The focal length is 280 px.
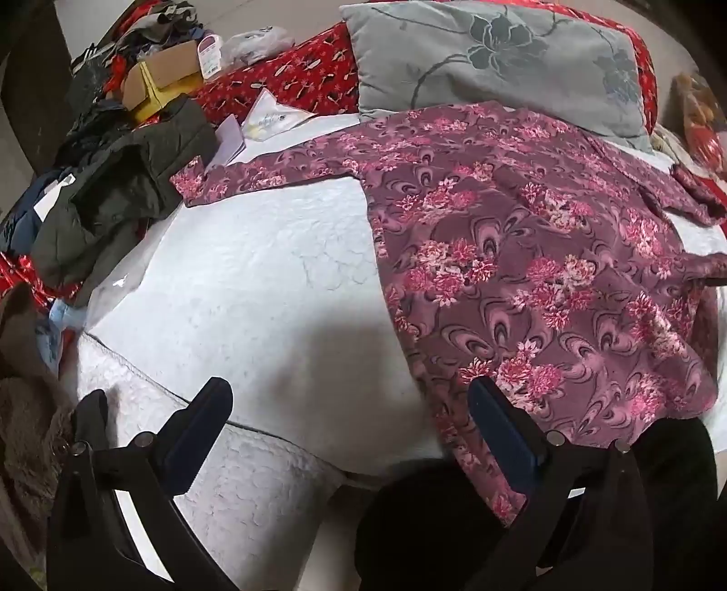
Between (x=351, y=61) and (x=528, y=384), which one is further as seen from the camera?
(x=351, y=61)

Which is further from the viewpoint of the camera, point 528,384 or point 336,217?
point 336,217

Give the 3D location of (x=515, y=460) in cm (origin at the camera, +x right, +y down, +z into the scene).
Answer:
(4.9, 4.8, 6.2)

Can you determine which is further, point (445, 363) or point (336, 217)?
point (336, 217)

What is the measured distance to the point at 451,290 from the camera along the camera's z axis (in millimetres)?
195

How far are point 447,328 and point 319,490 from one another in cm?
19.1

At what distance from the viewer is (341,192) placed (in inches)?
11.82

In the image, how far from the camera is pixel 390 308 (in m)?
0.204

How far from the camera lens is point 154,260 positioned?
1.104ft

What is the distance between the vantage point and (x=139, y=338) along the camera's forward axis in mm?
290

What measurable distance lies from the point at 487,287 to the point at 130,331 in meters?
0.428

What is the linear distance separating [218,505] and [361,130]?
1.660 ft

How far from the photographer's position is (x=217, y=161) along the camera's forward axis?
513mm

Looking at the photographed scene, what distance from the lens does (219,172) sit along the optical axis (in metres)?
0.407

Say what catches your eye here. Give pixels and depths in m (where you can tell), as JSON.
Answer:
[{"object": "white quilted bed cover", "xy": [273, 273], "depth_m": 0.254}, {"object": "grey flowered pillow", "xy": [495, 64]}, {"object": "cardboard box", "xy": [164, 77]}, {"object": "red patterned blanket", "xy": [282, 77], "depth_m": 0.516}]

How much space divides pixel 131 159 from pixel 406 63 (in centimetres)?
49.7

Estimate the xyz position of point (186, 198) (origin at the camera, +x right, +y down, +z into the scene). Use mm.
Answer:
(-286, -173, 406)

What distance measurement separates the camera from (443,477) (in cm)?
16.7
